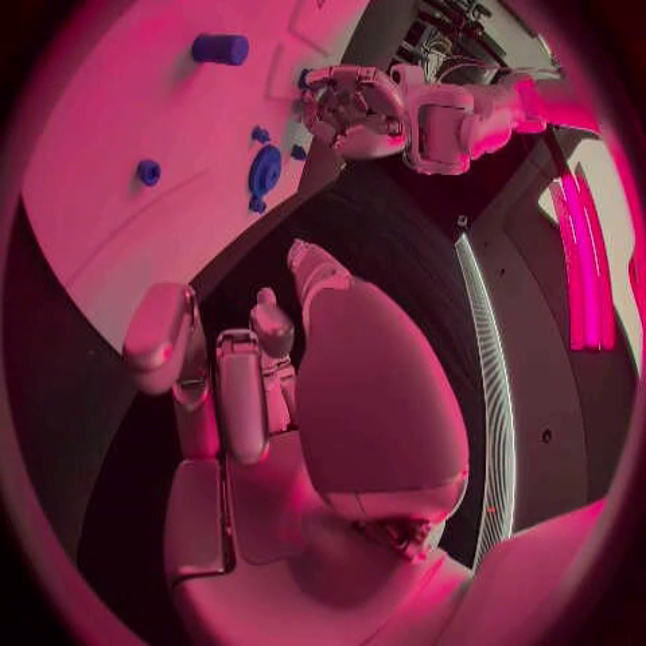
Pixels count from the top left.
Between the spot at (287, 159) and the spot at (170, 229), the one lying at greater depth is the spot at (287, 159).
Between the spot at (268, 167) and the spot at (261, 141), the one lying at greater depth is the spot at (268, 167).
Between the spot at (249, 203) and the spot at (311, 140), the one lying at greater depth is the spot at (311, 140).
